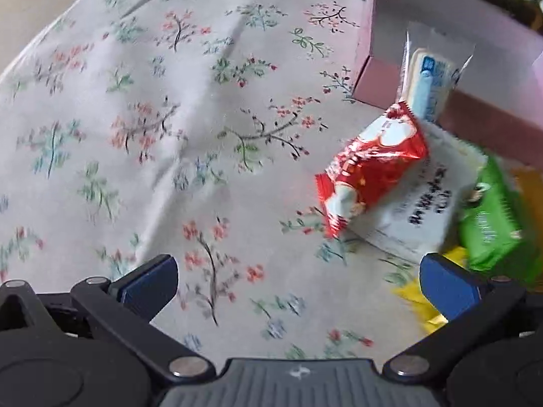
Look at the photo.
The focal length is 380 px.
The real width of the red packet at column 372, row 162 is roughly 3.4 cm.
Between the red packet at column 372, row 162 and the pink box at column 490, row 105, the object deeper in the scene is the pink box.
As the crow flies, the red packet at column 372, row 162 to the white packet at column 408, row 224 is 4.4 cm.
